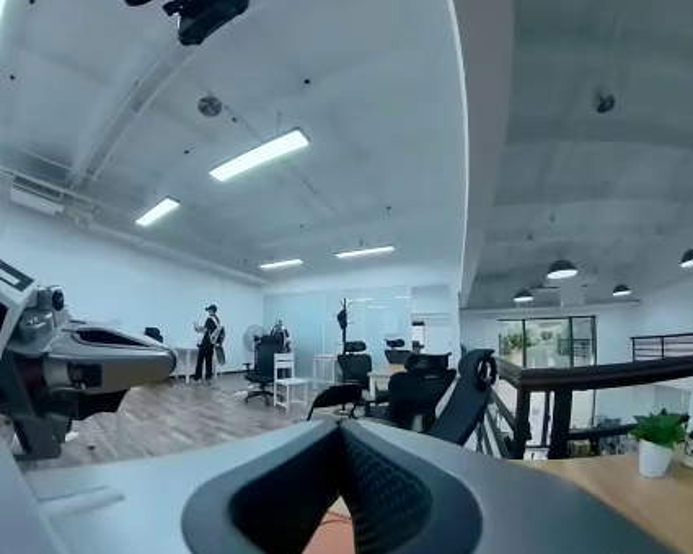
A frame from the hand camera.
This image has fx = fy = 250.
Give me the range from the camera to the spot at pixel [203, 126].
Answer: About 265.5 cm.
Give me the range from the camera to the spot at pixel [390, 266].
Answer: About 575.3 cm.
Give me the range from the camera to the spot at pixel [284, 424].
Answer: About 274.2 cm.
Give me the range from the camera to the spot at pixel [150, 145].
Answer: About 274.8 cm.
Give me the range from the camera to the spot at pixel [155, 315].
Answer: About 446.7 cm.
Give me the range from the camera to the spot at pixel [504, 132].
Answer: About 110.0 cm.
